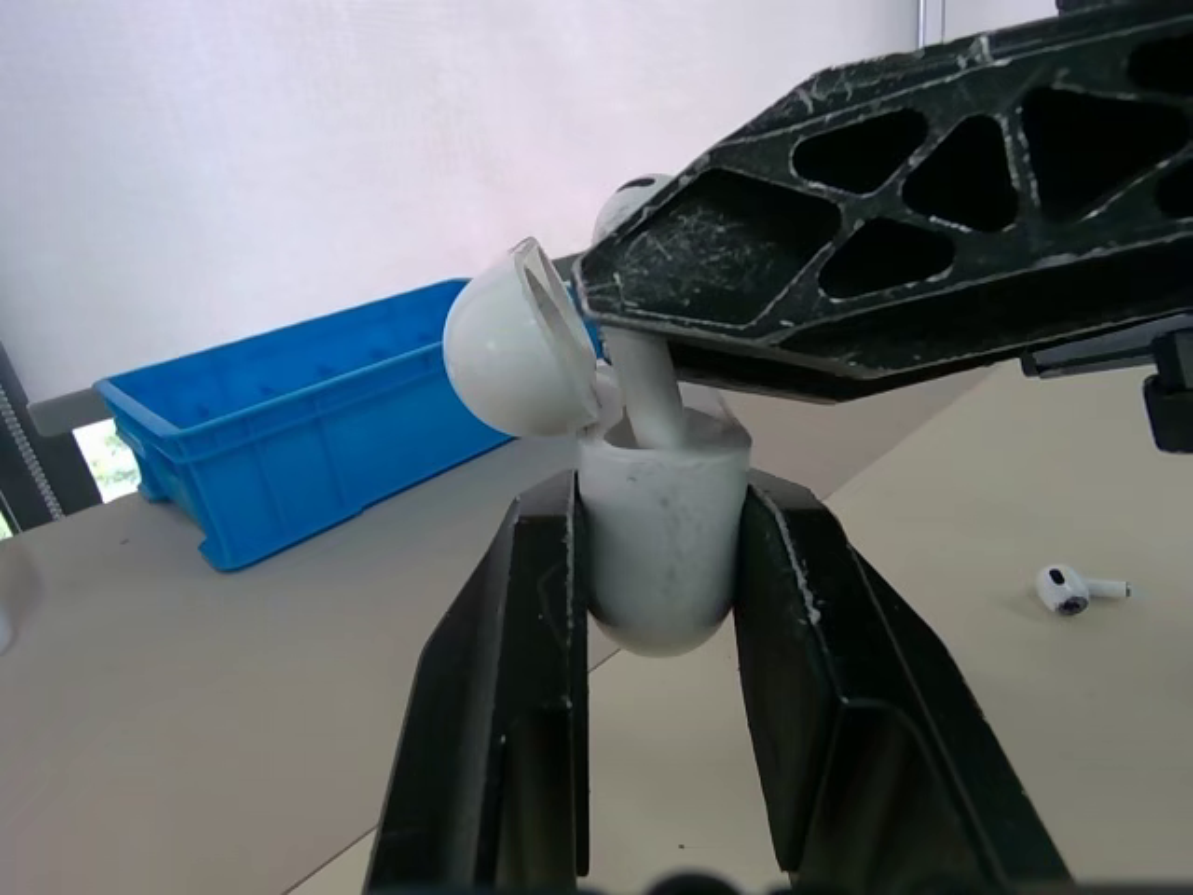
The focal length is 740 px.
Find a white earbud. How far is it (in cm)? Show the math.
Location: (1063, 588)
Opposite edges: (1037, 590), (1130, 590)
Size in the image = 1130 - 1037 = 93 px
True size ≈ 3.2 cm
Depth = focal length · true size / size in the image = 740 · 3.2 / 93 = 25.5 cm
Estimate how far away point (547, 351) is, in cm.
7.4
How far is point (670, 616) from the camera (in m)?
0.081
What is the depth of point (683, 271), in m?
0.065
